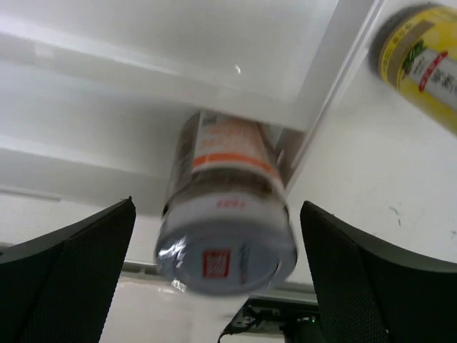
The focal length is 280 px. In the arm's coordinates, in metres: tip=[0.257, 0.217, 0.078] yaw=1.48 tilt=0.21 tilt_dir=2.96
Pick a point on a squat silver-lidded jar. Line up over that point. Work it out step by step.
Squat silver-lidded jar: at (227, 207)
Where the gripper would land: (216, 206)
Error right in the image ~ 0.005 m
Error up in the image ~ 0.033 m
Image right, in the arm's axes = (cos(yaw), sin(yaw)) = (cos(1.48), sin(1.48)) = (0.091, 0.996)
Image up, in the arm's axes = (-sin(yaw), cos(yaw)) = (-0.996, 0.091)
Move = error right * image right + error up * image up = 0.005 * (0.091, 0.996) + 0.033 * (-0.996, 0.091) = (-0.032, 0.008) m
New position = tip + move = (0.257, 0.217) + (-0.032, 0.008) = (0.225, 0.225) m
Length of the move = sqrt((-0.032)**2 + 0.008**2) = 0.033 m
Already lined up (within 0.02 m)? 0.033 >= 0.02, so no
